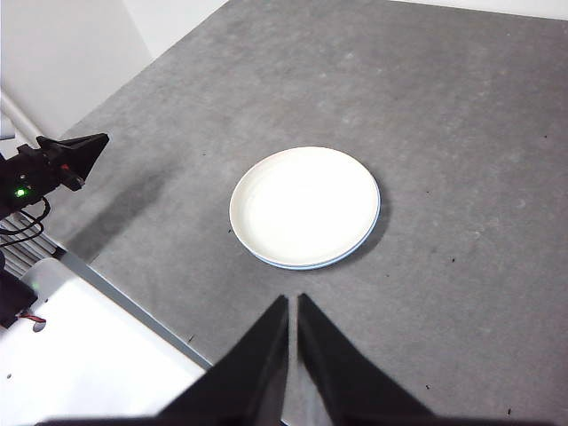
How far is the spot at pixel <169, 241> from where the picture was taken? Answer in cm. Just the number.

58.5

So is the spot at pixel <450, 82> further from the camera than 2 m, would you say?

No

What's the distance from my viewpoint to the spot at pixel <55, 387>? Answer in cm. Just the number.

48.5

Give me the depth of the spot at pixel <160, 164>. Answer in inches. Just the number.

27.1

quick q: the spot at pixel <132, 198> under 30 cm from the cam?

No

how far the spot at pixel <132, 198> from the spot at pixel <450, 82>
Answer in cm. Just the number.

54.9

